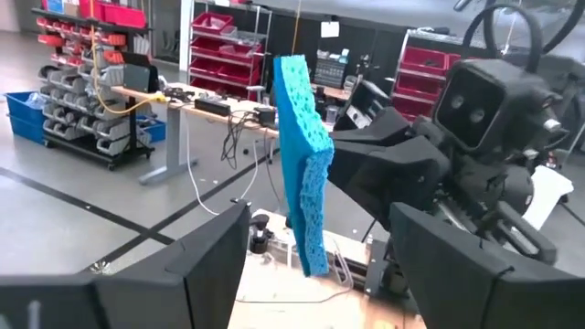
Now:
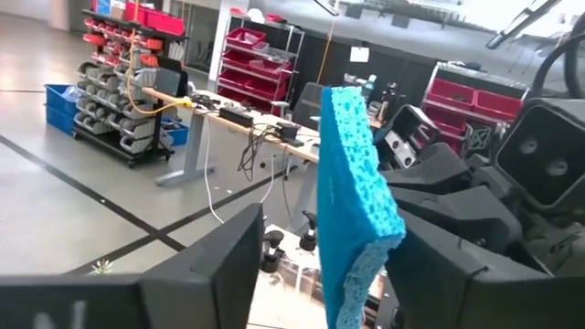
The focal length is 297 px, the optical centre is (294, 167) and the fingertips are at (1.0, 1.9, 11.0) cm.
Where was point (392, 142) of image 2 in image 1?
[352, 114]
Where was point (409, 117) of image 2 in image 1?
[364, 90]
